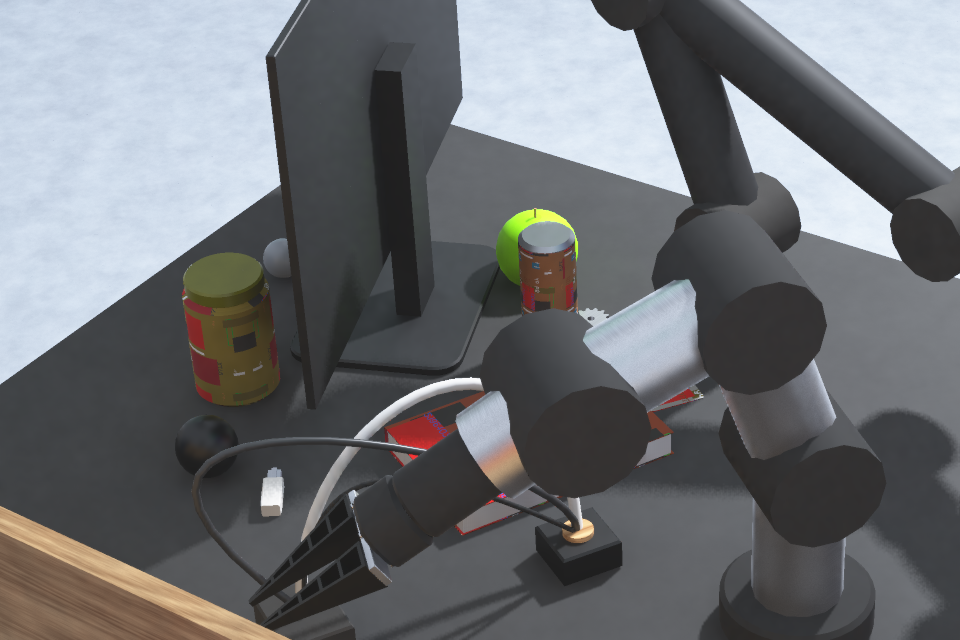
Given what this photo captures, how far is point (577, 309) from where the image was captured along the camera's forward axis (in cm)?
220.1

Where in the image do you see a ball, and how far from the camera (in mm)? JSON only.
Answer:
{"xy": [205, 444], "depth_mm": 2065}

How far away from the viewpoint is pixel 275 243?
2.348 m

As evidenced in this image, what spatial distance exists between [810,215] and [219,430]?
2.246 m

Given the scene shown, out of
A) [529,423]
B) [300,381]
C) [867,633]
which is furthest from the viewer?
[300,381]

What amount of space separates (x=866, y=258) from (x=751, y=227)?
0.651m

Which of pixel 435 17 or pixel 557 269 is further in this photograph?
pixel 435 17

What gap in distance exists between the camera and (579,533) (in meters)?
1.956

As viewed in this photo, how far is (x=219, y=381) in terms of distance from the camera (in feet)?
7.108

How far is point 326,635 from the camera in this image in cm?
185.0

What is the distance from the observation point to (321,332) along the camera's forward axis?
203.9 centimetres

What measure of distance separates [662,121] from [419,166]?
7.470 feet

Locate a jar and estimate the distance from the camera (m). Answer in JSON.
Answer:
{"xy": [230, 329], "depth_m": 2.132}

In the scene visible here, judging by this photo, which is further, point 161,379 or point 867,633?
point 161,379

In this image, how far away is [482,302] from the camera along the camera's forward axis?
2295 mm

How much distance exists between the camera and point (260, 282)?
2136mm

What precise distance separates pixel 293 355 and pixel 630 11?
0.468 metres

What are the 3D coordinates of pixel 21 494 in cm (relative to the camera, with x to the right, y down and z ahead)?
(-41.1, 15.6, 209.6)

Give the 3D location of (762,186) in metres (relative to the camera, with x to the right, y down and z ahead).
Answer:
(0.261, -0.123, 2.158)
